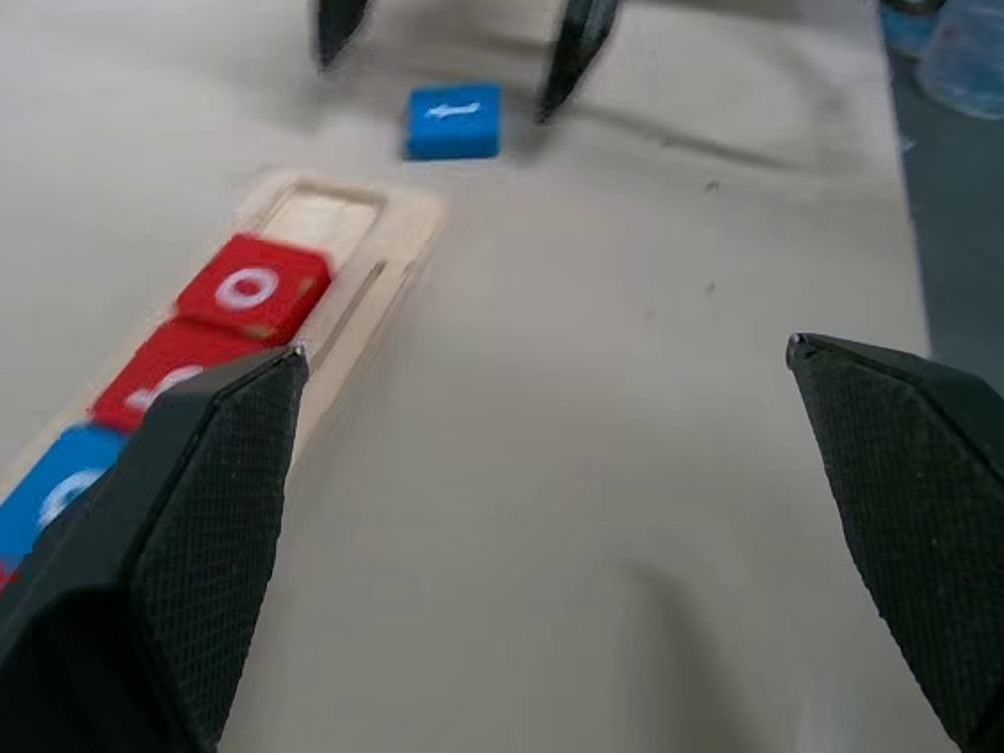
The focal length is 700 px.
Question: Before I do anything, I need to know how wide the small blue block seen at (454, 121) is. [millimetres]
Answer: Probably around 30 mm.

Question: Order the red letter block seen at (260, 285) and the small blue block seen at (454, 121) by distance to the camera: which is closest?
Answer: The red letter block is closer to the camera.

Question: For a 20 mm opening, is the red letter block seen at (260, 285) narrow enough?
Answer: no

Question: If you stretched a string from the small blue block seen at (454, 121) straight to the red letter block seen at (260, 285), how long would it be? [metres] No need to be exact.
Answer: 0.09 m

